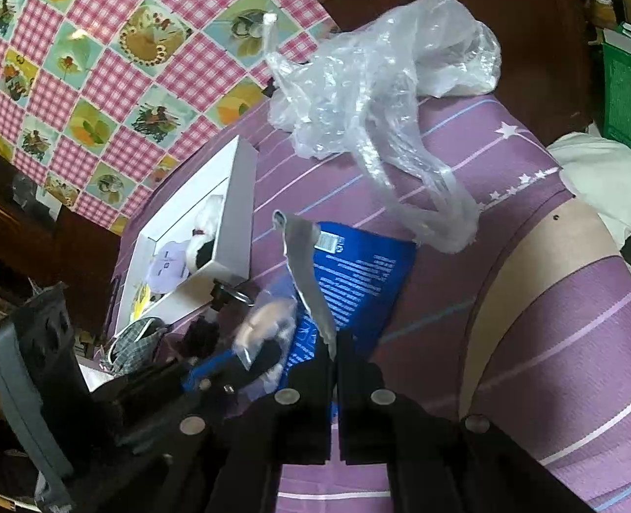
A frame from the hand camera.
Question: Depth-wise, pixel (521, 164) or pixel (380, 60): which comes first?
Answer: pixel (380, 60)

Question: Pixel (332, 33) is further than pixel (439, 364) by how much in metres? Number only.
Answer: 0.275

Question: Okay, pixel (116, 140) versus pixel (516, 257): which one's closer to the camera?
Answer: pixel (516, 257)

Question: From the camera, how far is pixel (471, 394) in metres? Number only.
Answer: 0.116

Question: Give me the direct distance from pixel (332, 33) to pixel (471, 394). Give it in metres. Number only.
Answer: 0.532

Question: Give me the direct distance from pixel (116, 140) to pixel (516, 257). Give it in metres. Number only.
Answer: 0.694

